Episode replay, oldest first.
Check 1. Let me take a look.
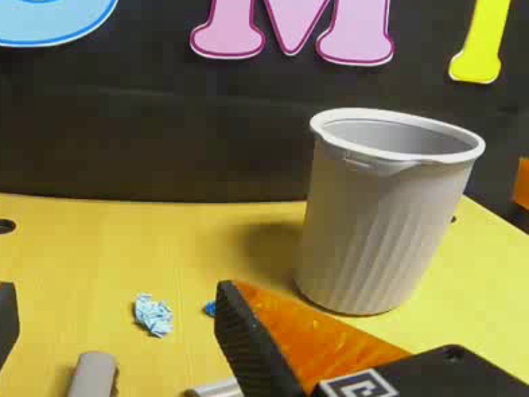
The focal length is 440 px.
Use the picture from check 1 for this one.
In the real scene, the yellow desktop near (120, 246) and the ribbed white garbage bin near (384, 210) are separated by 397 millimetres, point to point.
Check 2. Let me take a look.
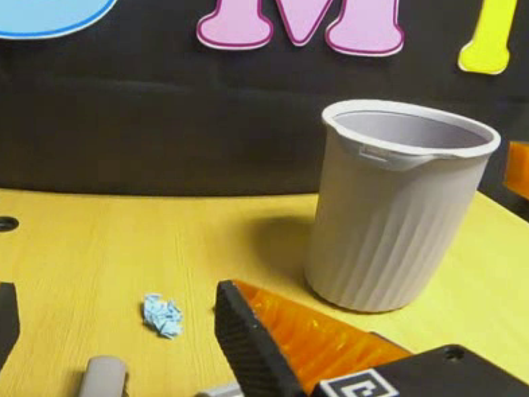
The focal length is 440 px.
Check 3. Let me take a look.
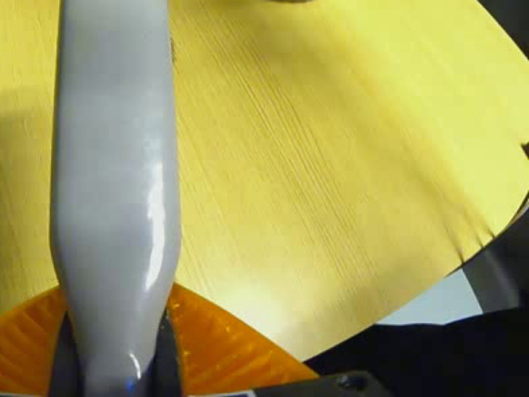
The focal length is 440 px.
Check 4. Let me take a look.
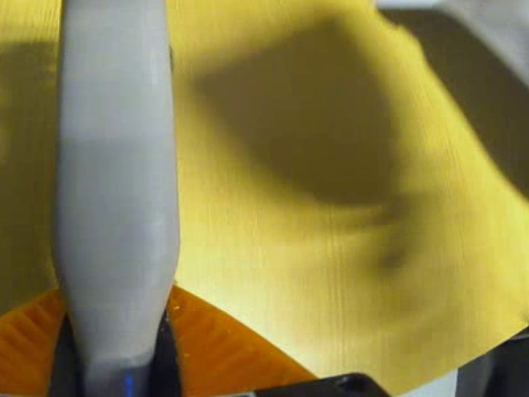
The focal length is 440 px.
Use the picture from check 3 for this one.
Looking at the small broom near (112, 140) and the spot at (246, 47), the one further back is the spot at (246, 47).
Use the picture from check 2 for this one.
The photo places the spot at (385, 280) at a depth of 504 millimetres.
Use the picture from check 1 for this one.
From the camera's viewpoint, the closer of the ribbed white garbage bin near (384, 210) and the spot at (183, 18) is the ribbed white garbage bin near (384, 210).
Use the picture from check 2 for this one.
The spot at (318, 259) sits 556 millimetres from the camera.
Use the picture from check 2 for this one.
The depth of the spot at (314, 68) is 667 millimetres.
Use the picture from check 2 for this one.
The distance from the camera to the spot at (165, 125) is 658 millimetres.
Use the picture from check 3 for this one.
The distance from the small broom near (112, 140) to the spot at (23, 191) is 221 millimetres.
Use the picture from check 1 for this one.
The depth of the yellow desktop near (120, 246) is 639 millimetres.
